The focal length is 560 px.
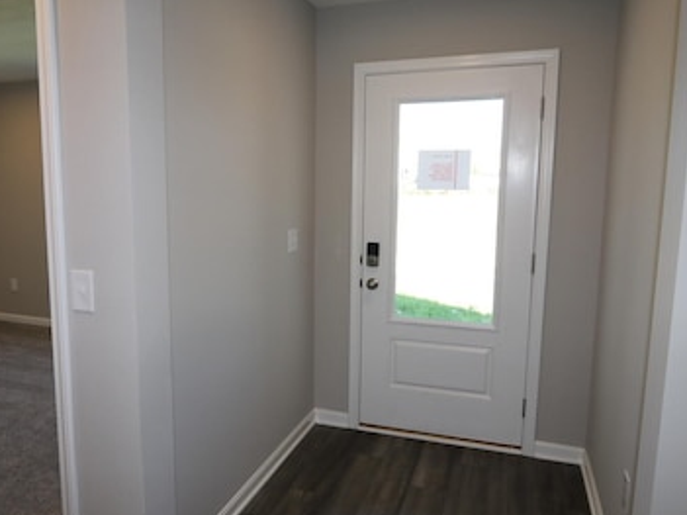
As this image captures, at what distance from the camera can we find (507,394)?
3.26 metres

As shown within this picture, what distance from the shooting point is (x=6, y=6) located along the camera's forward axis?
3122 mm

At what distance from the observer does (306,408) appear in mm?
3456

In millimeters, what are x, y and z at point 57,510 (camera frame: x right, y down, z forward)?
(-1367, 1204, 2522)

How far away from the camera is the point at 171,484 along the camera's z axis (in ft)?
6.06

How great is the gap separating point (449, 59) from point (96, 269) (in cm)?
225

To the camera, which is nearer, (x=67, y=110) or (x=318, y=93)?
(x=67, y=110)

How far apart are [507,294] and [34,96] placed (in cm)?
497

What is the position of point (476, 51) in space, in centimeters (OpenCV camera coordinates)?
(69, -110, 305)

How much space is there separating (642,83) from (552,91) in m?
0.79

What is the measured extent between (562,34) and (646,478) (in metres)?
2.27

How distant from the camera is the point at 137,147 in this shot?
1573mm

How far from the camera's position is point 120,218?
158cm

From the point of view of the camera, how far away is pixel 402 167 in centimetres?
323

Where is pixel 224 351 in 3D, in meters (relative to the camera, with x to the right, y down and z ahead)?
(-0.53, 0.41, 2.40)

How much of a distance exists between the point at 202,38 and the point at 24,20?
212 centimetres

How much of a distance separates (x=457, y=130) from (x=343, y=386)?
5.51 ft

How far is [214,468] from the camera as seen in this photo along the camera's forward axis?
237cm

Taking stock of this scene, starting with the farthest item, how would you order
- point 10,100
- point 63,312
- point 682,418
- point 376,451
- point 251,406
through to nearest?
point 10,100
point 376,451
point 251,406
point 63,312
point 682,418

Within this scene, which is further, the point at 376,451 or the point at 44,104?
the point at 376,451

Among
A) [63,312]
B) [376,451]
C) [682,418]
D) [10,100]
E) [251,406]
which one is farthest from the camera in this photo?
[10,100]

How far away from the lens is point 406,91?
125 inches

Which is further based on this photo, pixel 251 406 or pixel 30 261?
pixel 30 261
